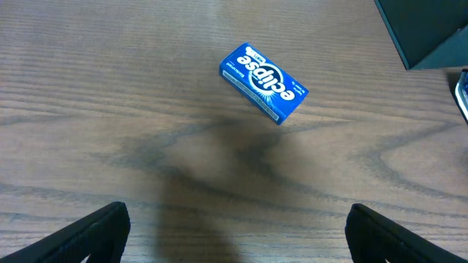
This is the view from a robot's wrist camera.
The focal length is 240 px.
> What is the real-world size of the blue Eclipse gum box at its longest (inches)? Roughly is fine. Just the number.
3
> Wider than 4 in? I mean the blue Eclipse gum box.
No.
